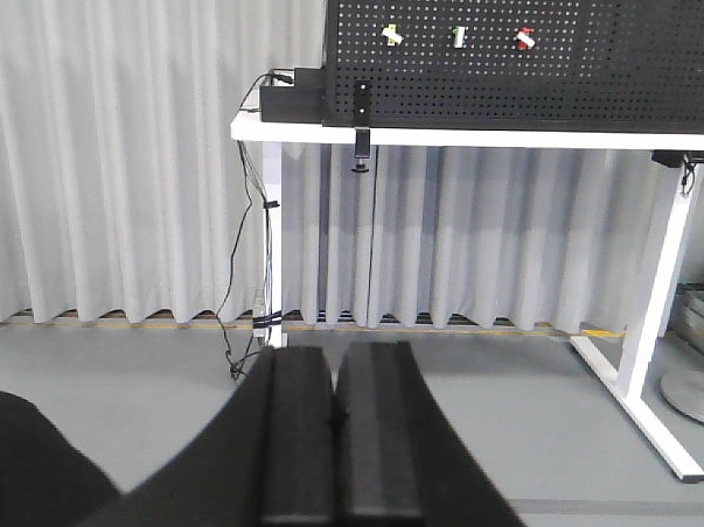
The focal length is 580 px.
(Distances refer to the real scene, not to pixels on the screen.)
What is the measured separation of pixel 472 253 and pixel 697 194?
0.852 m

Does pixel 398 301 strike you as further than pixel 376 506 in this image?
Yes

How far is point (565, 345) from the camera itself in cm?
210.3

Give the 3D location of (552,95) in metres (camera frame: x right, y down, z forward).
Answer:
(0.395, -0.333, 1.141)

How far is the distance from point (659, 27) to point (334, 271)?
1.201 meters

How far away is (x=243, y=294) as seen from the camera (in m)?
2.098

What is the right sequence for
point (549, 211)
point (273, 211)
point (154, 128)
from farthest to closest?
point (549, 211), point (154, 128), point (273, 211)

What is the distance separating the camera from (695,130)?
1.194m

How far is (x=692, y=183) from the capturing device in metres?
1.475

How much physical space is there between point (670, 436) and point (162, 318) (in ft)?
5.366

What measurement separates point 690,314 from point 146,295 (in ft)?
6.337

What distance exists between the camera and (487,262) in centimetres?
203.6

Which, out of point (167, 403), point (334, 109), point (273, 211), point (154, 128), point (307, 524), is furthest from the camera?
point (154, 128)

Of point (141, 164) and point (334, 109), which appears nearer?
point (334, 109)

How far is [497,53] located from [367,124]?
281 millimetres

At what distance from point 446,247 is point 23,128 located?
1.427 m

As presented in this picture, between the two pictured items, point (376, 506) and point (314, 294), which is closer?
point (376, 506)

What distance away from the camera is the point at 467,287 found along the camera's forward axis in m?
2.118

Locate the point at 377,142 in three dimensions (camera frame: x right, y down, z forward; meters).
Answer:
(0.050, -0.238, 1.126)

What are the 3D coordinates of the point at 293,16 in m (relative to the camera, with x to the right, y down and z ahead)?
(-0.174, -0.739, 1.695)

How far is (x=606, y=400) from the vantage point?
5.905 feet

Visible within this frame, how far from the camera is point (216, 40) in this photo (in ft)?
5.584

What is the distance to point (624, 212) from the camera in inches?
79.06
